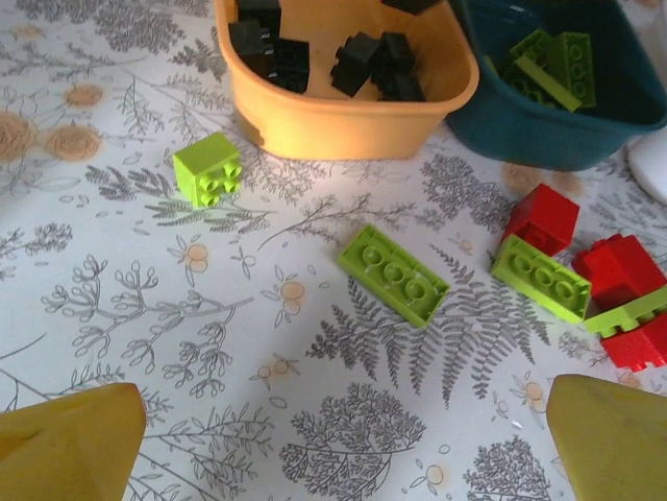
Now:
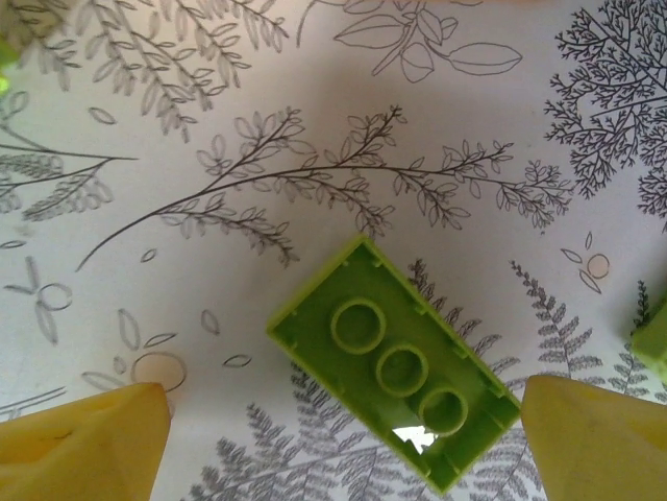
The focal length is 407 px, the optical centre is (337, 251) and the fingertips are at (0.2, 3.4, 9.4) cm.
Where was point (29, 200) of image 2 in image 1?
[240, 226]
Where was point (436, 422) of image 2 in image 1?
[414, 294]
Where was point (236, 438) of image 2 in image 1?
[328, 320]
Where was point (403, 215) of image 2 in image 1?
[380, 228]
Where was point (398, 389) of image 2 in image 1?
[395, 280]
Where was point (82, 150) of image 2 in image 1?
[258, 210]
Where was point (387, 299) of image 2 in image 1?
[382, 246]
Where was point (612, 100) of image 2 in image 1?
[448, 188]
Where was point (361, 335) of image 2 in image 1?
[375, 260]
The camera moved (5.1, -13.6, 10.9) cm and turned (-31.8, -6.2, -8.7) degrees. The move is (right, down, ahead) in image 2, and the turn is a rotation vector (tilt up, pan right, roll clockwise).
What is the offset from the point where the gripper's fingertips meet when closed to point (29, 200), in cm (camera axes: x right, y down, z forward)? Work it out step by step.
Match in image 1: (240, 226)
Lens distortion: small
Corrected for the turn = (240, 226) rotated by (31.8, 6.2, 8.7) degrees = (296, -49)
Disparity in x = 296 - 29 = 267 px
Pixels from centre = 296 - 337 = -41 px
Depth = (focal length · move right - pixels from centre · move ahead) / disparity = (407 · 5.1 - (-41) · 10.9) / 267 = (2075.7 - (-446.9)) / 267 = 2522.6 / 267 = 9.4 cm
Right of the camera = (x - centre x) · depth / focal length = (29 - 337) · 9.4 / 407 = -7.1 cm
Down from the camera = (y - centre y) · depth / focal length = (200 - 251) · 9.4 / 407 = -1.2 cm
From the fingertips = (right, down, depth) - fingertips = (-7.1, -1.2, 9.4) - (0.2, 3.4, 9.4) = (-7.3, -4.6, 0.0) cm
Between the fingers? no
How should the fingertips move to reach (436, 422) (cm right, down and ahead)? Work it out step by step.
Match in image 1: (414, 294)
Lens distortion: small
Corrected for the turn = (414, 294) rotated by (31.8, 6.2, 8.7) degrees = (482, 70)
Disparity in y = 70 - 422 = -352 px
Pixels from centre = 70 - 251 = -181 px
Depth = (focal length · move down - pixels from centre · move ahead) / disparity = (407 · (-13.6) - (-181) · 10.9) / (-352) = (-5535.2 - (-1972.9)) / (-352) = -3562.3 / (-352) = 10.1 cm
Right of the camera = (x - centre x) · depth / focal length = (436 - 337) · 10.1 / 407 = 2.5 cm
Down from the camera = (y - centre y) · depth / focal length = (422 - 251) · 10.1 / 407 = 4.2 cm
From the fingertips = (right, down, depth) - fingertips = (2.5, 4.2, 10.1) - (0.2, 3.4, 9.4) = (2.3, 0.8, 0.7) cm
Between the fingers? maybe
